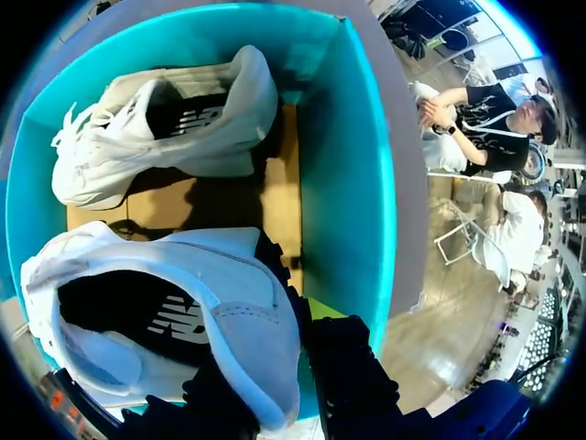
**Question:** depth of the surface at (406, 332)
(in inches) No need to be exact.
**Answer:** 53

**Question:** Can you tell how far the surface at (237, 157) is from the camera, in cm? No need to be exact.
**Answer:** 16

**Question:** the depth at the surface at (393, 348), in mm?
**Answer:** 1335

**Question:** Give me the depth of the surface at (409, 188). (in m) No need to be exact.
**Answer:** 0.26

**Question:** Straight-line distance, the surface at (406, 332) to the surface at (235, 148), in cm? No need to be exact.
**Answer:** 194

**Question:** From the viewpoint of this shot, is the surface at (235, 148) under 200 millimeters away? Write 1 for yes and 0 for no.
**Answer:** 1

